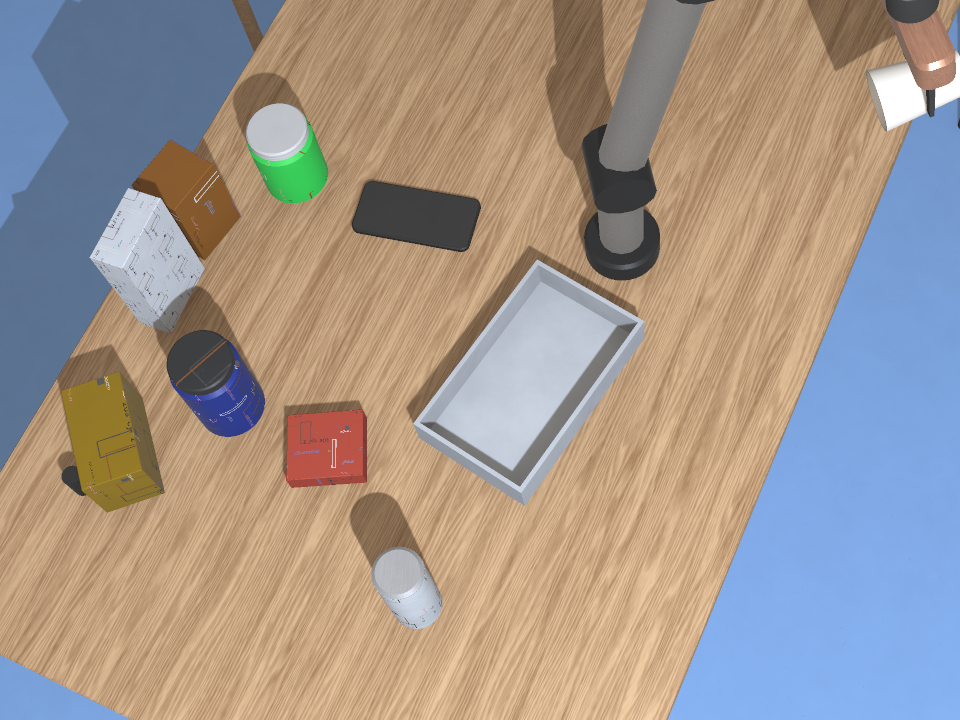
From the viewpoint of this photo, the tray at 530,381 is 1.6 meters away.
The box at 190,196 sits 1.6 meters from the camera.
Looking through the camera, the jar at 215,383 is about 1.5 meters away.
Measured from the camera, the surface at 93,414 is 1.6 meters away.
